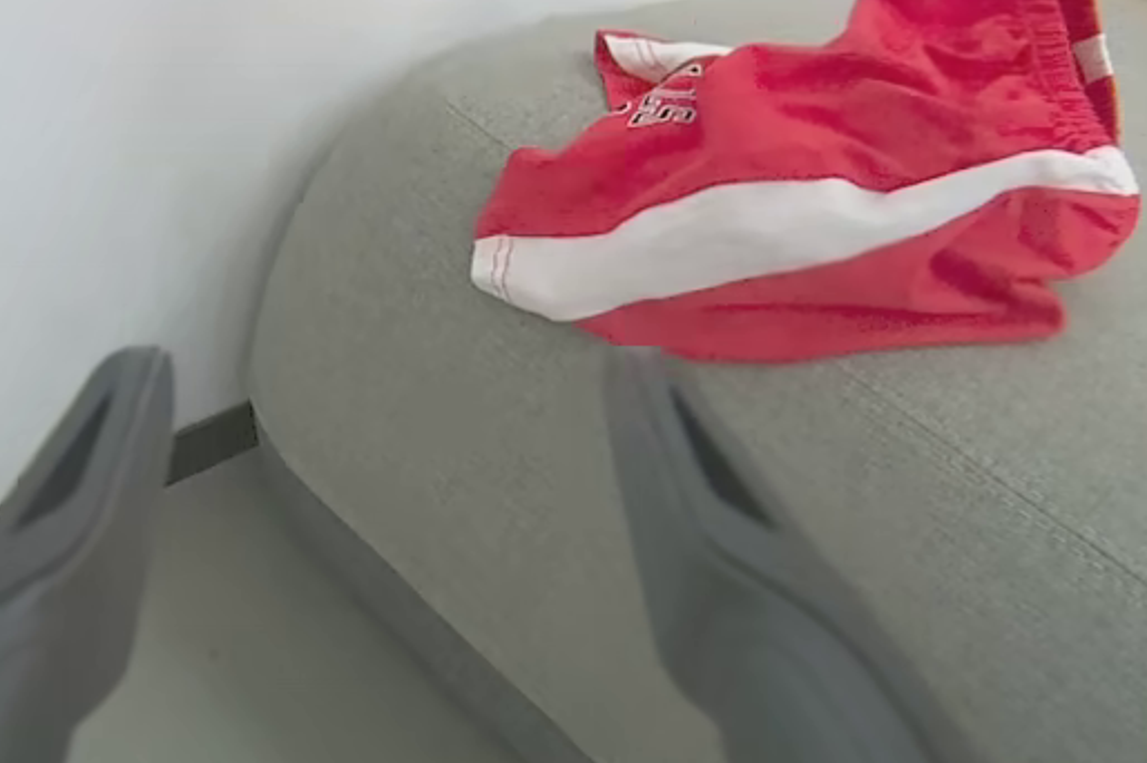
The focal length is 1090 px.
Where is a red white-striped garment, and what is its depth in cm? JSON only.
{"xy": [842, 197], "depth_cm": 40.6}
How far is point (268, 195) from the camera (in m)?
0.615
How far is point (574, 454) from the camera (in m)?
0.475
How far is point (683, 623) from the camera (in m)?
0.090
